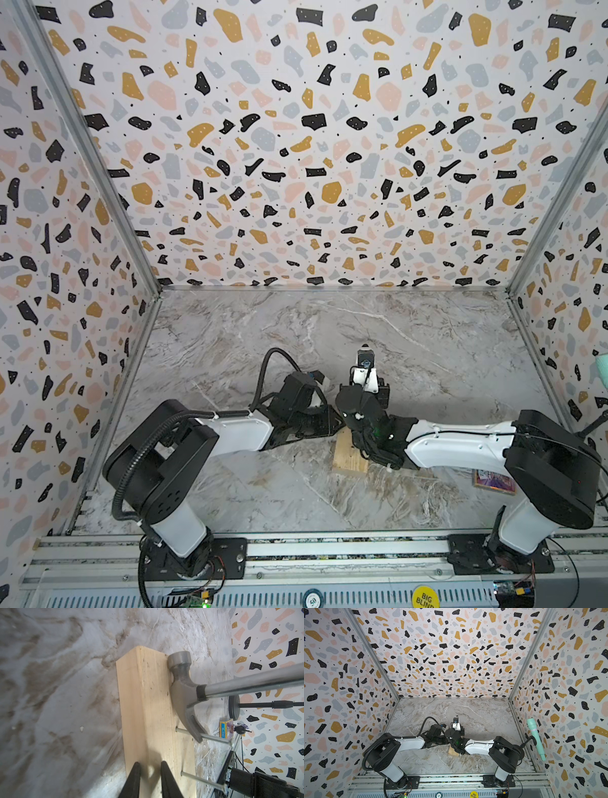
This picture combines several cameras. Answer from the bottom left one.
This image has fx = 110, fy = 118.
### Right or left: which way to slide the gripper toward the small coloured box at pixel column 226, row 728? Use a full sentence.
The small coloured box at pixel column 226, row 728 is positioned to the gripper's right.

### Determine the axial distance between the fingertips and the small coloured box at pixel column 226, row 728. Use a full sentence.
Along the gripper's pointing direction, the small coloured box at pixel column 226, row 728 lies ahead of the fingertips by 7.7 in.

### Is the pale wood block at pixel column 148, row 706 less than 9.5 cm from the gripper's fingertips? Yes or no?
Yes.

